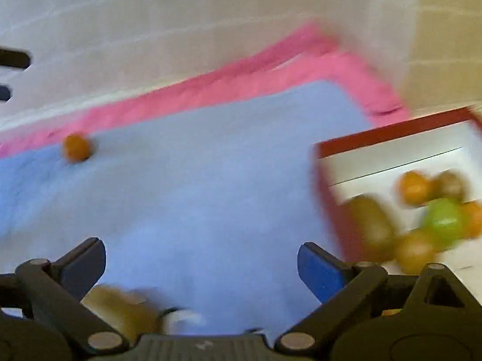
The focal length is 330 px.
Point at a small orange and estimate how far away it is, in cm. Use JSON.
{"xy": [78, 148], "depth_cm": 41.2}
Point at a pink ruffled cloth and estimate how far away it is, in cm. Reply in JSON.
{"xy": [305, 57], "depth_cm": 47.9}
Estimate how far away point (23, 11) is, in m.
0.385
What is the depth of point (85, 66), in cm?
46.8
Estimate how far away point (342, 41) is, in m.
0.479
